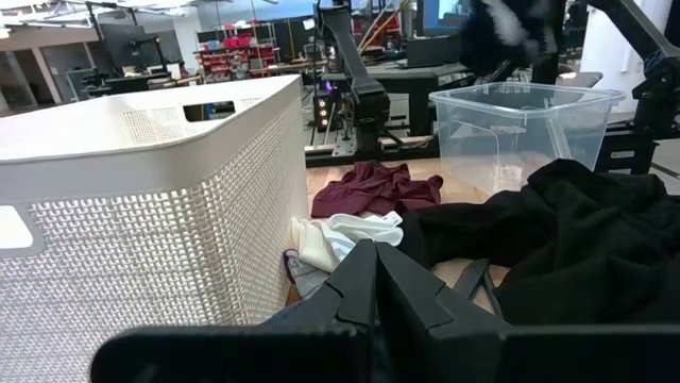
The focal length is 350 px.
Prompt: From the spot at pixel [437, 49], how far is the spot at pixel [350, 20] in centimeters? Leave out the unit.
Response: 46

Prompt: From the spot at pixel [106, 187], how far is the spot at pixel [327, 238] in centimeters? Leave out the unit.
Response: 21

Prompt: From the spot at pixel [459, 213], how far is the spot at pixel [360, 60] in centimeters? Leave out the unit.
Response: 43

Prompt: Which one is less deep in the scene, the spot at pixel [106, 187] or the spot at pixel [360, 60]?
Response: spot at pixel [106, 187]

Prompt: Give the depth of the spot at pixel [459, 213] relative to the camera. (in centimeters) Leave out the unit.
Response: 42

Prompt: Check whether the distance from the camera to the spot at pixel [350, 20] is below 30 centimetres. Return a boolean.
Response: false

